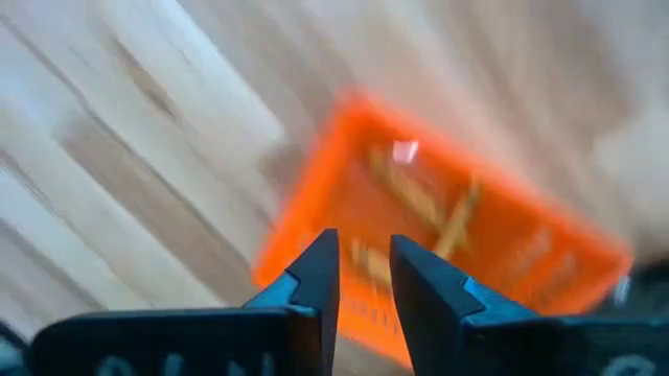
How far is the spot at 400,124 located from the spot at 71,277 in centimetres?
About 28.3cm.
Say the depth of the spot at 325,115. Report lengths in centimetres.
About 20.3cm.
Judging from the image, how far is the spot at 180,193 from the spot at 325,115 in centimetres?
About 11.6cm.
